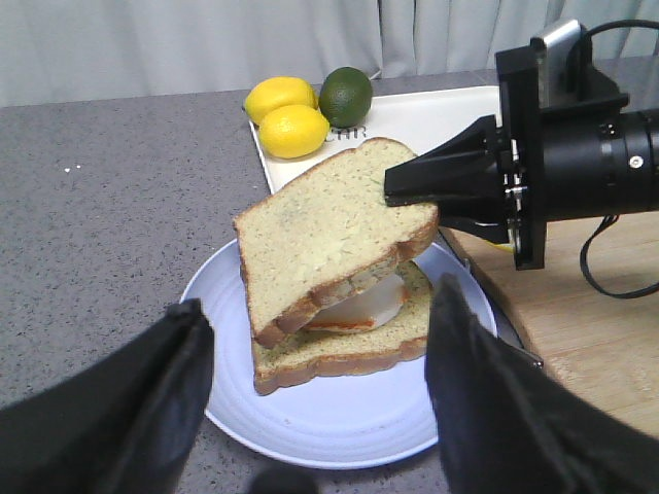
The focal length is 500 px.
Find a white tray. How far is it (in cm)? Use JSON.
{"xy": [432, 114], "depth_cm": 67.2}
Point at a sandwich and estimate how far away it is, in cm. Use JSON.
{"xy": [350, 345], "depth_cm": 34.5}
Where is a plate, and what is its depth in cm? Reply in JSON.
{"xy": [330, 422], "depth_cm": 32.4}
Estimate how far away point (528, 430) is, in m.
0.074
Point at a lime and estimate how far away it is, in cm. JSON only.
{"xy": [345, 95], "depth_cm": 60.1}
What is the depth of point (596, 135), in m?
0.255
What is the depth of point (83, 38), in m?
0.639
